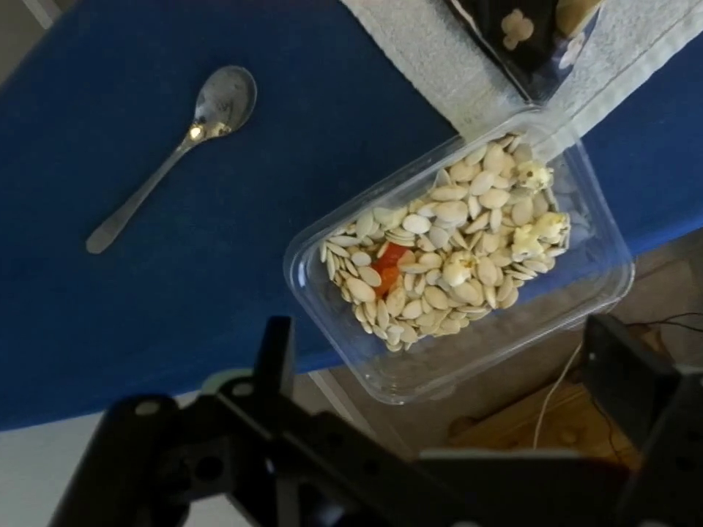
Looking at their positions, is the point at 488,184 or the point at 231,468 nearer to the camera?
the point at 231,468

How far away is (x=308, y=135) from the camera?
1.169 feet

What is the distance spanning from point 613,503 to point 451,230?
0.855ft

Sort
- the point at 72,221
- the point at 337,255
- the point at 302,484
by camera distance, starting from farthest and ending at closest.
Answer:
the point at 72,221
the point at 337,255
the point at 302,484

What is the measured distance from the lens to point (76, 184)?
0.371m

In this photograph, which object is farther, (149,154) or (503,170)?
(149,154)

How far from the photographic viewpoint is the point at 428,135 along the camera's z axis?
35.5 centimetres

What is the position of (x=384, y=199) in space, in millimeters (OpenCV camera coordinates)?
(20, -39, 331)

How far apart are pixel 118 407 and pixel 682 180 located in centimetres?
38.9

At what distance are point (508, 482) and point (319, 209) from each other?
0.989 feet

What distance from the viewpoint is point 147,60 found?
1.104 ft

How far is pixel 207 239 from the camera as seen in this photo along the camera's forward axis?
388 mm

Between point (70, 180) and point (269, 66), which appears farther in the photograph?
point (70, 180)

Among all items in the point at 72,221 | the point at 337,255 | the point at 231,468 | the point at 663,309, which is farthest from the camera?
the point at 663,309

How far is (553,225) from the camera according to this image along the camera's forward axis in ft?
1.096

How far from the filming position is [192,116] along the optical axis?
35.1 cm

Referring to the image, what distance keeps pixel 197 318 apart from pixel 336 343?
0.132 metres

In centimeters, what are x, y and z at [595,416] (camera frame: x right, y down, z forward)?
(58.8, 37.0, 130.8)

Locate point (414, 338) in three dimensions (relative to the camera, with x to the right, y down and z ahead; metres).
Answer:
(0.044, 0.052, 0.373)

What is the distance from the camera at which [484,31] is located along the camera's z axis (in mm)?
321

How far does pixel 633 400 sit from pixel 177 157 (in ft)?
1.026

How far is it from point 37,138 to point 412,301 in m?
0.276

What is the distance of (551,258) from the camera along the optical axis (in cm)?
35.3
